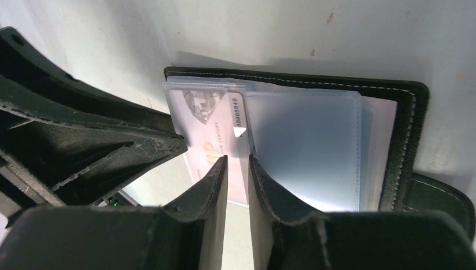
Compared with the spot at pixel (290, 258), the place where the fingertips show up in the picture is higher.
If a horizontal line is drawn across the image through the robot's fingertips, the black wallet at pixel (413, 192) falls below it.
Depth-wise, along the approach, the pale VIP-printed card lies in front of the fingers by 23 millimetres.
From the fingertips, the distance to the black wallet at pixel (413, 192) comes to 90 millimetres.
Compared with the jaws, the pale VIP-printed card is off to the left.
